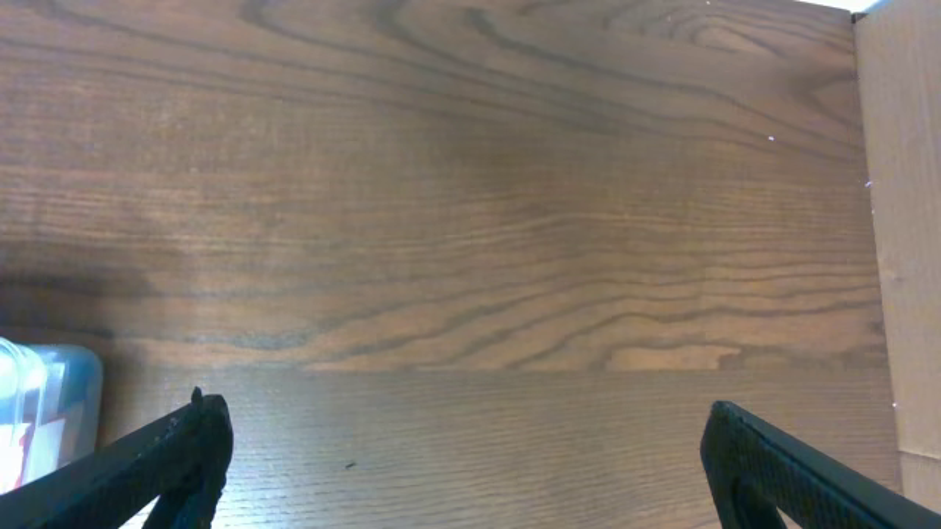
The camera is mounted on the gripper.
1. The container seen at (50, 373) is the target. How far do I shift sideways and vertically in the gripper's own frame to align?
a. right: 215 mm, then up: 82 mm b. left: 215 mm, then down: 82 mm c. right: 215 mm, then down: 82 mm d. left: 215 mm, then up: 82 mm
b
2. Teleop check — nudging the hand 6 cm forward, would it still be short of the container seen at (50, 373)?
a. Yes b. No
a
